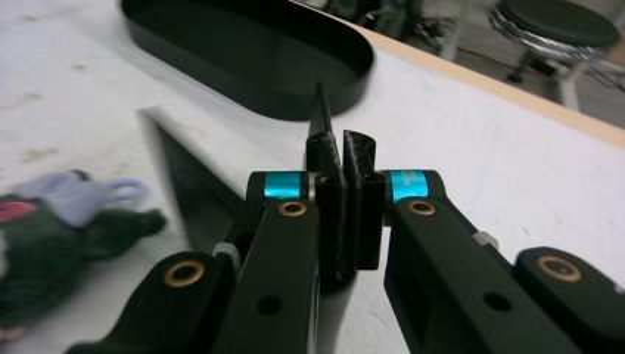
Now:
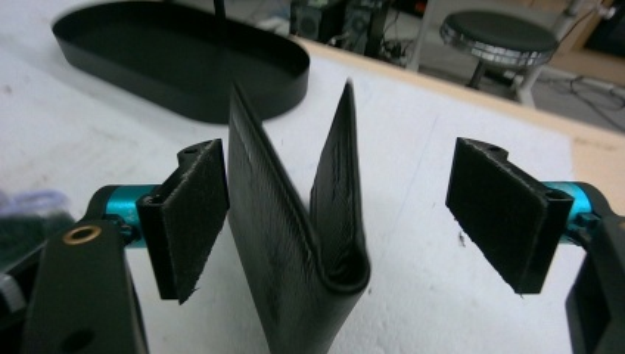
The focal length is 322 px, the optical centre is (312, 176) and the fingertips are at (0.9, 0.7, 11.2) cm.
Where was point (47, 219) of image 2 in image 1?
[144, 215]
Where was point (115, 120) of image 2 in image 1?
[183, 107]
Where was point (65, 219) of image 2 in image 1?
[159, 216]
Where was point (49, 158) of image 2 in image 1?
[127, 144]
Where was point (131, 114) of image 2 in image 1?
[198, 101]
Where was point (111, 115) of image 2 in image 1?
[178, 102]
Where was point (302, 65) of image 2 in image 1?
[365, 60]
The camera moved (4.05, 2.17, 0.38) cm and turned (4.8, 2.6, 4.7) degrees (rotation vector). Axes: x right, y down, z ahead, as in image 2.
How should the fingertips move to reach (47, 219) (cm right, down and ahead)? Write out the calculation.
Match in image 1: (144, 215)
Lens distortion: small
With the camera's turn undone = (144, 215) rotated by (-4.8, -2.6, -4.7) degrees = (127, 259)
Disparity in x = 127 - 47 = 80 px
Pixels from centre = 127 - 312 = -185 px
Depth = (focal length * move right - pixels from centre * move ahead) / disparity = (322 * 4.05 - (-185) * 0.38) / 80 = (1304.1 - (-70.3)) / 80 = 1374.4 / 80 = 17.2 cm
Right of the camera = (x - centre x) * depth / focal length = (47 - 312) * 17.2 / 322 = -14.2 cm
Down from the camera = (y - centre y) * depth / focal length = (219 - 176) * 17.2 / 322 = 2.3 cm
From the fingertips = (right, down, depth) - fingertips = (-14.2, 2.3, 17.2) - (0.9, 0.7, 11.2) = (-15.1, 1.6, 6.0) cm
If I closed now, would that point be between the fingertips? no
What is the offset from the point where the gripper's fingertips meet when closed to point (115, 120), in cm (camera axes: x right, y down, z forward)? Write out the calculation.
Match in image 1: (183, 107)
Lens distortion: small
With the camera's turn undone = (183, 107) rotated by (-4.8, -2.6, -4.7) degrees = (163, 145)
Disparity in x = 163 - 115 = 48 px
Pixels from centre = 163 - 312 = -149 px
Depth = (focal length * move right - pixels from centre * move ahead) / disparity = (322 * 4.05 - (-149) * 0.38) / 48 = (1304.1 - (-56.62)) / 48 = 1360.72 / 48 = 28.3 cm
Right of the camera = (x - centre x) * depth / focal length = (115 - 312) * 28.3 / 322 = -17.3 cm
Down from the camera = (y - centre y) * depth / focal length = (120 - 176) * 28.3 / 322 = -4.9 cm
From the fingertips = (right, down, depth) - fingertips = (-17.3, -4.9, 28.3) - (0.9, 0.7, 11.2) = (-18.2, -5.6, 17.1) cm
If I closed now, would that point be between the fingertips? no
